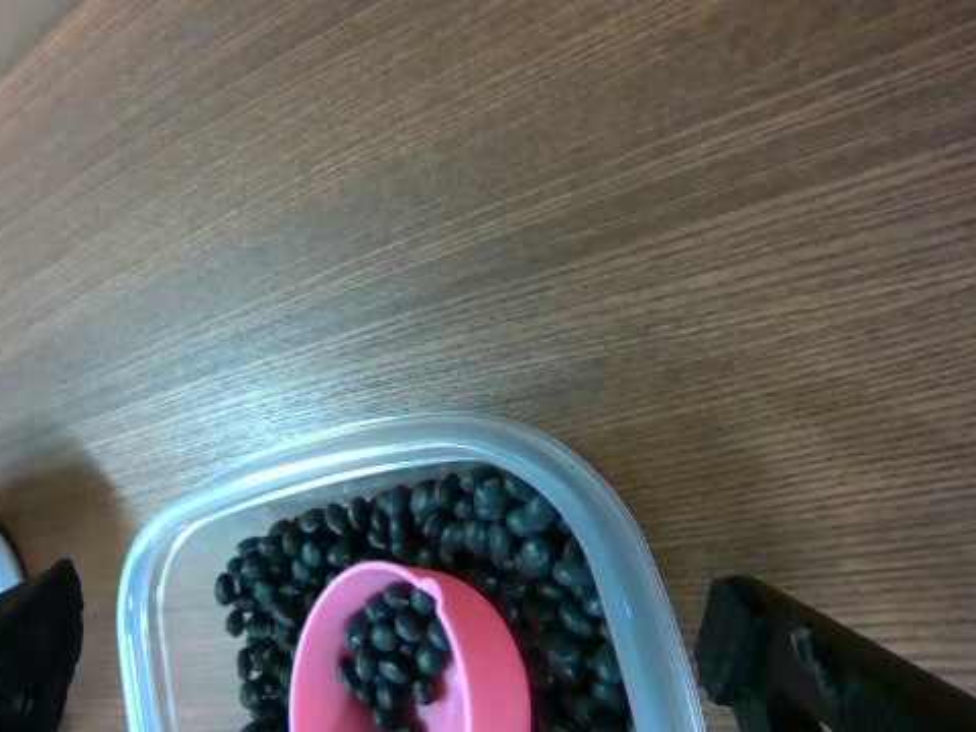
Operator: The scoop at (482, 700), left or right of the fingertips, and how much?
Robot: 0.8 inches right
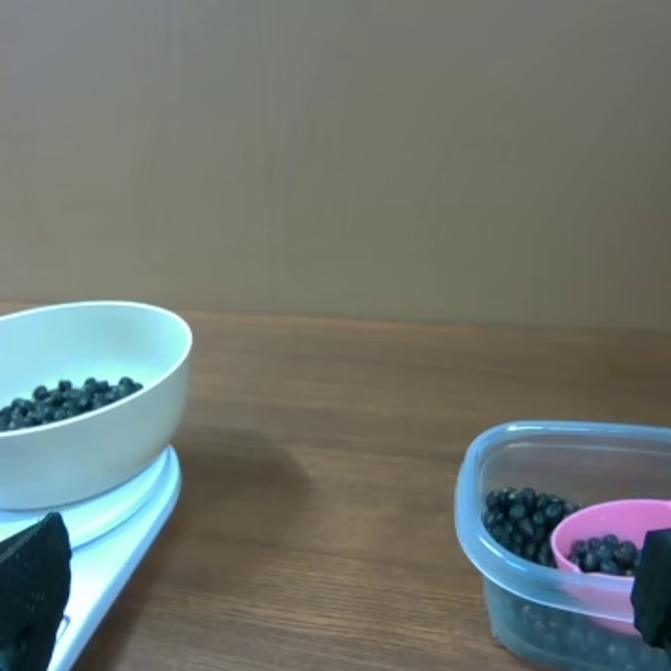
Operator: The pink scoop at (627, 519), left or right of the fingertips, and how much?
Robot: 5.2 inches right
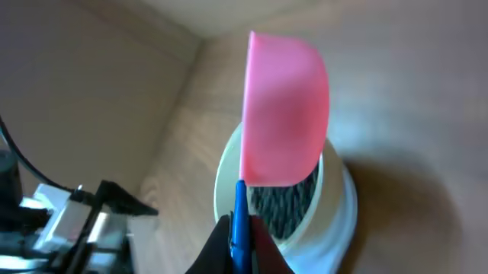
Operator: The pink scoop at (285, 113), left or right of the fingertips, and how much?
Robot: 0.7 inches right
